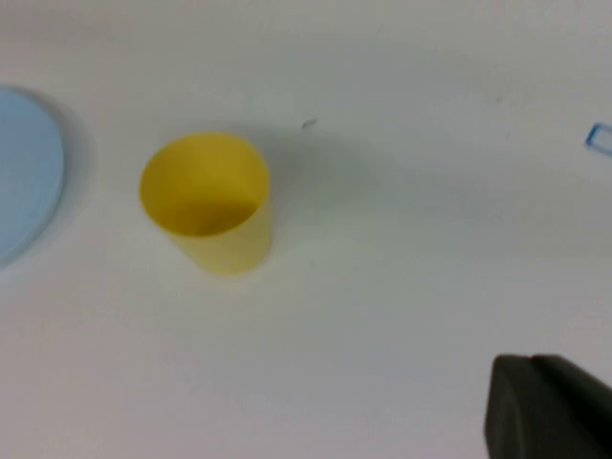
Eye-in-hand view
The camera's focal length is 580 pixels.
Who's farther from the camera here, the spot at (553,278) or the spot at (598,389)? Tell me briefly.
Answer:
The more distant is the spot at (553,278).
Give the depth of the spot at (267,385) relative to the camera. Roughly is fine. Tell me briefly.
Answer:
About 36 cm.
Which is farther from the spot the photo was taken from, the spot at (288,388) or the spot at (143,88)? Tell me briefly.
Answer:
I'd go with the spot at (143,88).
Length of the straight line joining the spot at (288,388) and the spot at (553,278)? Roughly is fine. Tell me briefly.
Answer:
roughly 18 cm
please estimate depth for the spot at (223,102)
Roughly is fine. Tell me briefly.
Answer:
That's 46 cm.
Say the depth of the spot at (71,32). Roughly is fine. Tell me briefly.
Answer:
The spot at (71,32) sits about 51 cm away.
